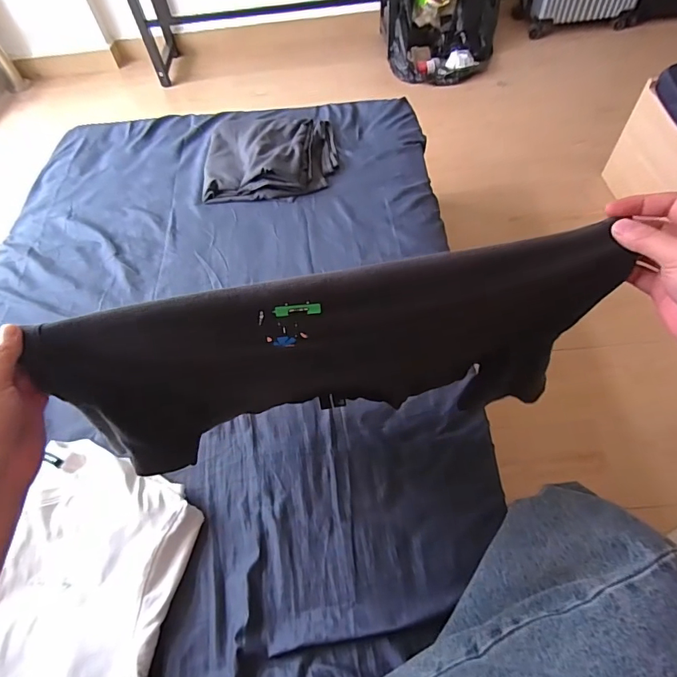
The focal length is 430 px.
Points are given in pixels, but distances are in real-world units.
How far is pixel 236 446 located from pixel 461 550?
0.36 m

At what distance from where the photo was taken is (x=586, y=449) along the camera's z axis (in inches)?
39.41

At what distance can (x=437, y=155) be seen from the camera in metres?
1.48

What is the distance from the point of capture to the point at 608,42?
1686 mm

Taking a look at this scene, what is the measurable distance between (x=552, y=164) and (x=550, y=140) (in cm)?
10.1

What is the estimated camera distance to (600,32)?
1734mm

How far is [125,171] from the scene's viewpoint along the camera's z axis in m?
1.05

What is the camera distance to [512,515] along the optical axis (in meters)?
0.45

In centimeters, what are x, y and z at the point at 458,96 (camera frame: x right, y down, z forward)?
(45.9, -92.7, 165.9)

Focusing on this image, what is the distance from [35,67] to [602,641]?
2.77 m

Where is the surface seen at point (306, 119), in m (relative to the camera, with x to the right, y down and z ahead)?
(-0.080, -0.546, 1.075)

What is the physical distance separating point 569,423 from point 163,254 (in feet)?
3.29

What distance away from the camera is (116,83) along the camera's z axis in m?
1.98

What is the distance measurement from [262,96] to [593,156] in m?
1.29

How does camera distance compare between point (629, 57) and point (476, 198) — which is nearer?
point (476, 198)

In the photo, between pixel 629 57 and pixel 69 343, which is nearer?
pixel 69 343

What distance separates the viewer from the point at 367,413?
68.2 cm

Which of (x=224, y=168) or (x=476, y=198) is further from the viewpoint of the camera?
(x=476, y=198)

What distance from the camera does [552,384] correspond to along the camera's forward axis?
104.4 cm

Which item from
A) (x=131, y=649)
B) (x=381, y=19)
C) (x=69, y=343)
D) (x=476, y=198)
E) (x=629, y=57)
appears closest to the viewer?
(x=69, y=343)

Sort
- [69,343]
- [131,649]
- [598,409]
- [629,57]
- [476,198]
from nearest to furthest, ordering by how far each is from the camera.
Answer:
[69,343], [131,649], [598,409], [476,198], [629,57]

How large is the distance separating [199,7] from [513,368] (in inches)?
82.66

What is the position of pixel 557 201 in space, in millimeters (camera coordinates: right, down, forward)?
(686, -429, 1355)
